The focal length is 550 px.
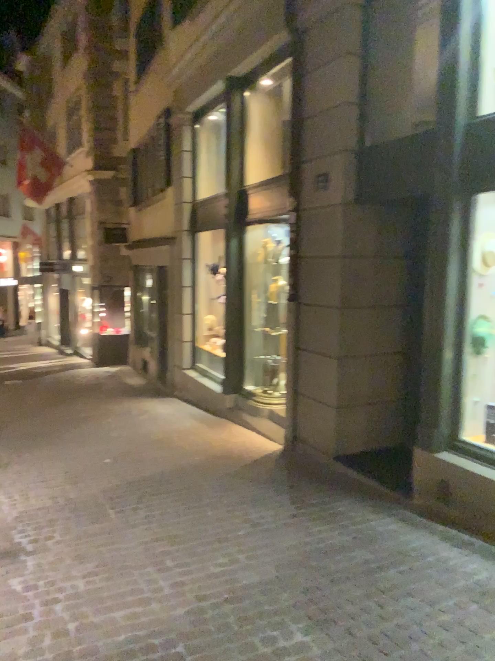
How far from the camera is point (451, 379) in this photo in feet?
13.2

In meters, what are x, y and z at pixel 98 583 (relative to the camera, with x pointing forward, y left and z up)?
(3.11, 0.84, -1.48)

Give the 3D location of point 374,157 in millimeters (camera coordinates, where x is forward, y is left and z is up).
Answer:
(4832, -1124, 1460)

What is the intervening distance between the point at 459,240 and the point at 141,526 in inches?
120

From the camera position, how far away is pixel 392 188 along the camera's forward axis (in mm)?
4617

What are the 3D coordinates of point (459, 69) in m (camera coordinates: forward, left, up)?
(3.82, -1.48, 1.76)

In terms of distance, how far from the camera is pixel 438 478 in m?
4.05

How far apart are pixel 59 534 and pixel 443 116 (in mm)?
4049

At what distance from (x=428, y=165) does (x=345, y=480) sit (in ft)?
8.81

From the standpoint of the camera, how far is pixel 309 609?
281cm

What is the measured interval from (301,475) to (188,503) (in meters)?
1.12

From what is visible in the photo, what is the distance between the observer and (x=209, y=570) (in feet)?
10.6

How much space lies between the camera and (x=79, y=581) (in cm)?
315

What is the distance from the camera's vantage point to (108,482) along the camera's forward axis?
489cm

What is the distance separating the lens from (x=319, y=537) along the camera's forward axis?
368cm

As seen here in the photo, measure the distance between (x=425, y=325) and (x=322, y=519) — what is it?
162cm

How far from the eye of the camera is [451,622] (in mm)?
2674

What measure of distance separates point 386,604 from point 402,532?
936 mm
